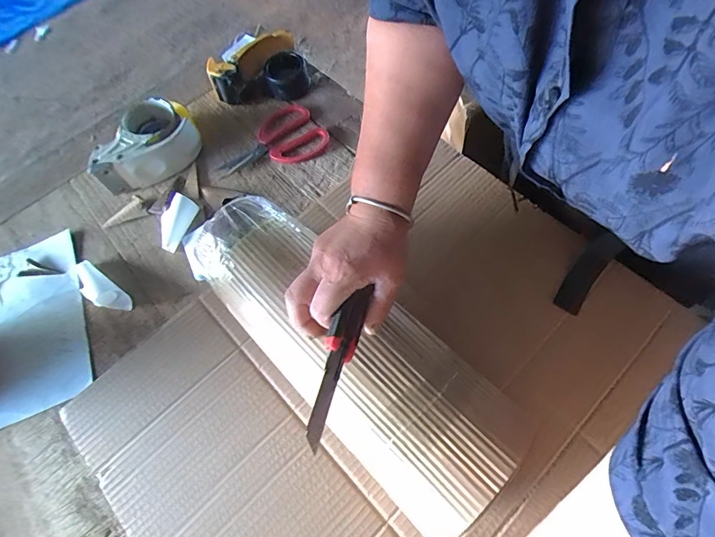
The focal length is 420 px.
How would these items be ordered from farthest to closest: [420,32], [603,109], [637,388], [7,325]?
[7,325] > [637,388] > [420,32] > [603,109]

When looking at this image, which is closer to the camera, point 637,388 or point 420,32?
point 420,32

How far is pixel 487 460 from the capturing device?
35.2cm

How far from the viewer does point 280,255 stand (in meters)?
0.44

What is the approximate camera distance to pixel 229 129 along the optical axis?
68.8cm

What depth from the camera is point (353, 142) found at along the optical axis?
67.4cm

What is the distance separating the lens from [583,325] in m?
0.52

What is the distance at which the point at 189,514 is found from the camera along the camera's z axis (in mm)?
446

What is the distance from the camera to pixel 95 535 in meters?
0.45

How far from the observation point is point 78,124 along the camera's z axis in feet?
4.67

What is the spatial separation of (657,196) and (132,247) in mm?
617

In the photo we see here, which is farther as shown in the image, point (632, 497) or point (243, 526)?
point (243, 526)

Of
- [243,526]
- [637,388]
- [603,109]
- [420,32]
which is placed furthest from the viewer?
[637,388]

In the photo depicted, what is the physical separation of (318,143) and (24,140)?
1.11 metres

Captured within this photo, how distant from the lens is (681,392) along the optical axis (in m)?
0.24

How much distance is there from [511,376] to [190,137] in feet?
1.87

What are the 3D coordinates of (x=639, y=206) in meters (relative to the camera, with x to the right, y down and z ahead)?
(0.151, -0.033, 0.223)

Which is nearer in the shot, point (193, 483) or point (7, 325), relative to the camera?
point (193, 483)

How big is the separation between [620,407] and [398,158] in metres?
0.38

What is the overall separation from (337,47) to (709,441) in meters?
1.84

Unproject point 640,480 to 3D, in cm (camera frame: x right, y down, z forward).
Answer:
(17.6, 13.2, 25.9)

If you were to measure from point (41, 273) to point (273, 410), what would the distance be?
0.38 m

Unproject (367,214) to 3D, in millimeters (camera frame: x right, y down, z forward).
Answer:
(9, -48, 373)
